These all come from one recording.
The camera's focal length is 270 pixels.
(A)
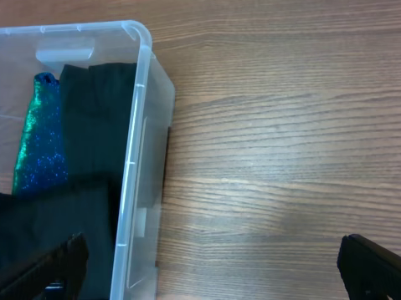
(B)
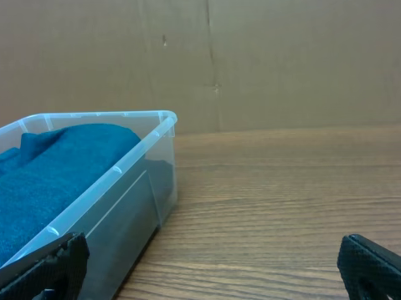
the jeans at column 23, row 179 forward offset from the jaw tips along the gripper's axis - 15.4 centimeters
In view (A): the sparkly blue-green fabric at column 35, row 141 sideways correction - left 27.1 centimeters
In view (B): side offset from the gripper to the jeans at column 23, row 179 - left 18.7 centimeters
